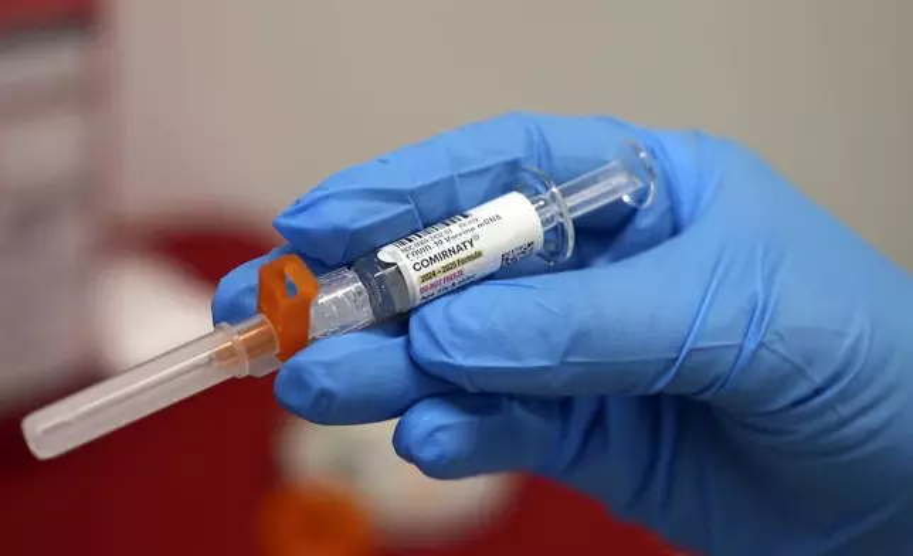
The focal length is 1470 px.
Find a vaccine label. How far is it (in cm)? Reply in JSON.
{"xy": [467, 247], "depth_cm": 27.7}
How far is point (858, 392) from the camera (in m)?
0.30
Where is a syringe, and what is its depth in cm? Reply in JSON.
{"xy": [350, 295], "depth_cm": 27.7}
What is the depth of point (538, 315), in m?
0.28
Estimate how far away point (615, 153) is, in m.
0.32
